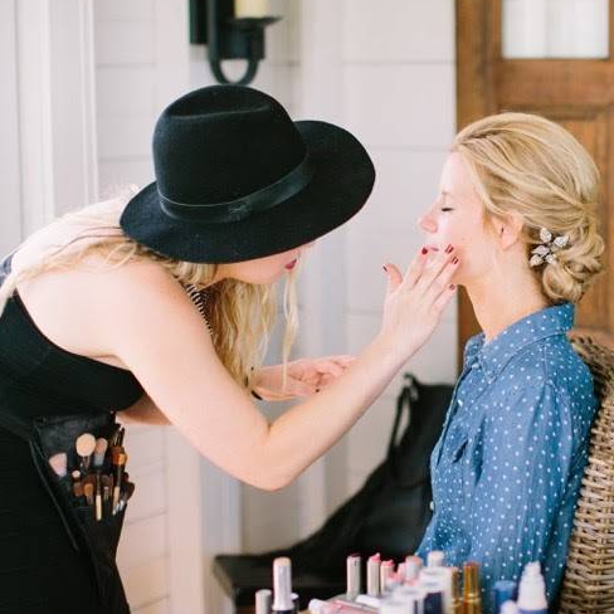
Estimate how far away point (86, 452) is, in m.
2.039
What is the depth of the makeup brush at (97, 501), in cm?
207.4
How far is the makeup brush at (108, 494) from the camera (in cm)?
208.8
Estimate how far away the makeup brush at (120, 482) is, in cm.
211.1
